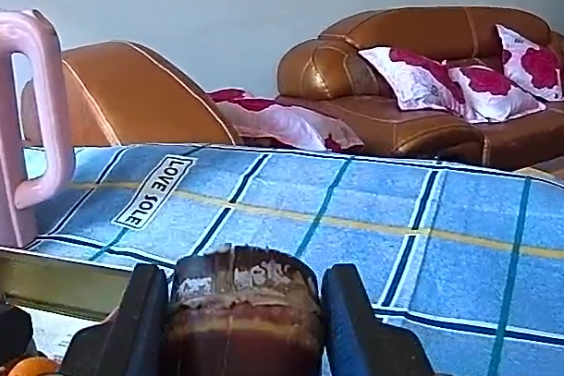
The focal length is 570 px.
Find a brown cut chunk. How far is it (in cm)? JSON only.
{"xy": [240, 335], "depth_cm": 10.0}
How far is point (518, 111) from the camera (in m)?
2.380
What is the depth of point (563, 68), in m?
2.999
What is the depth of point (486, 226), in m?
0.382
